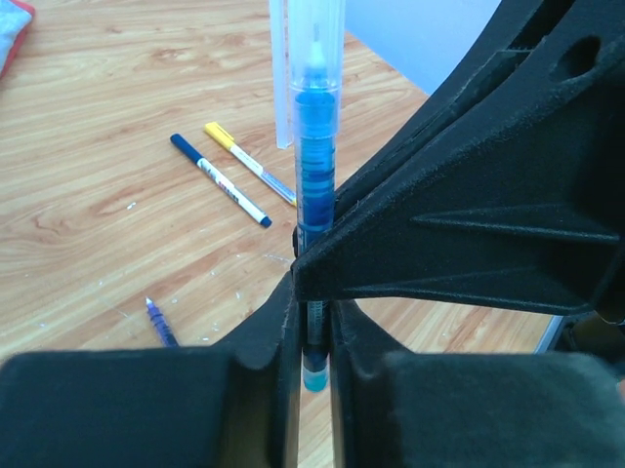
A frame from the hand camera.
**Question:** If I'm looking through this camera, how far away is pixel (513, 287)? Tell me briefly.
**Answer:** It's 10.3 centimetres away.

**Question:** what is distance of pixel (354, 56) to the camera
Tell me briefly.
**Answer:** About 65.2 centimetres from the camera.

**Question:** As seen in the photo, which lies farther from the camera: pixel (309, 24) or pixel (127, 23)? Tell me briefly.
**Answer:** pixel (127, 23)

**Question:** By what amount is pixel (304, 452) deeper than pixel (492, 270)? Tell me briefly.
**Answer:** Roughly 16.2 centimetres farther from the camera.

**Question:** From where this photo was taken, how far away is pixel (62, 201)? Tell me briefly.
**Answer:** Somewhere near 32.0 centimetres.

